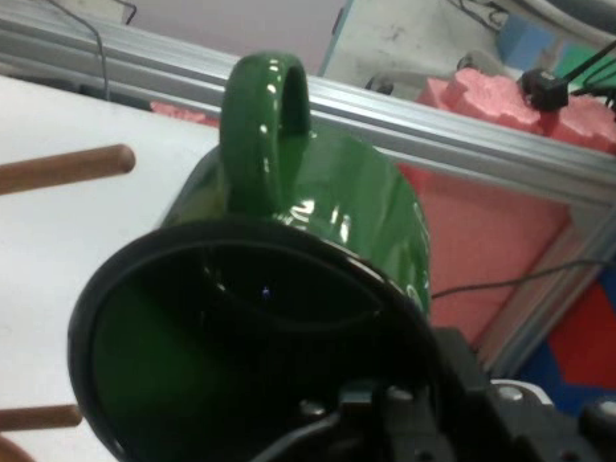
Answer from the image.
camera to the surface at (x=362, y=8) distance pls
Depth: 270.1 cm.
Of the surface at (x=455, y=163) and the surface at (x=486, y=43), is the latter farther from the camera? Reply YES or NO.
YES
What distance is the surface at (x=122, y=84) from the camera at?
Estimated at 97.6 cm.
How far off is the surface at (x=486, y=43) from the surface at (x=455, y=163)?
It comes to 181.8 cm.
